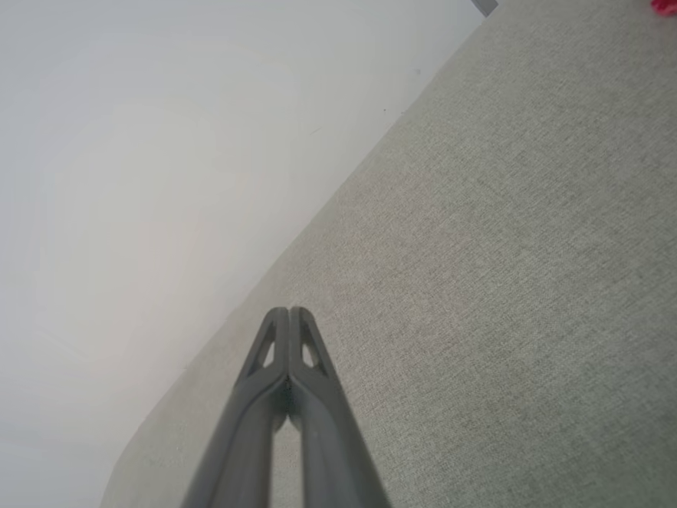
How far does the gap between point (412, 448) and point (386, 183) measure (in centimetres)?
20.4

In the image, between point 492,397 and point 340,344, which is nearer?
point 492,397

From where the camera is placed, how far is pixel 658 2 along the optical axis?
200 mm

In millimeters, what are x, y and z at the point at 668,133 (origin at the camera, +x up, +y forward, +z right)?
(50, 173, 137)

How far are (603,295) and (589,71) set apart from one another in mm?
135

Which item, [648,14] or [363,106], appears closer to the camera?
[648,14]

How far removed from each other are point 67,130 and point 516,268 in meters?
0.50

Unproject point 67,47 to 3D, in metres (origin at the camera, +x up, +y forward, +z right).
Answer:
(0.235, 0.385, -0.304)

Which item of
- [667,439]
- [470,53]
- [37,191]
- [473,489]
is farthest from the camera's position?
[37,191]

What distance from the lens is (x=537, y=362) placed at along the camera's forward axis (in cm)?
16.7

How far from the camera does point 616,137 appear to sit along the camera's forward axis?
0.19m

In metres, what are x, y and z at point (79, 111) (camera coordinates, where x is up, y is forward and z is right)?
(0.174, 0.420, -0.314)

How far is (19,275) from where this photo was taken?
491 millimetres

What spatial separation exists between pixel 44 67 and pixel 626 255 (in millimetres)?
540

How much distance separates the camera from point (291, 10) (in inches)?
17.72

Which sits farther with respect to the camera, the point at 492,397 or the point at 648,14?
the point at 648,14

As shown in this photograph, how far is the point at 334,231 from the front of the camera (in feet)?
1.16

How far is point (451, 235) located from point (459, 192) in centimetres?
3.2

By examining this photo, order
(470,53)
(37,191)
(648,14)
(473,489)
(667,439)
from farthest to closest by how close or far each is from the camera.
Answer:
(37,191) → (470,53) → (648,14) → (473,489) → (667,439)

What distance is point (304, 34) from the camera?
0.47m

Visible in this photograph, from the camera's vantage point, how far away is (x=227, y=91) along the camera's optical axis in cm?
46.8

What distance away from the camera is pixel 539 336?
171 mm

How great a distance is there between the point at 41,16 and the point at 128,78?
0.10 metres
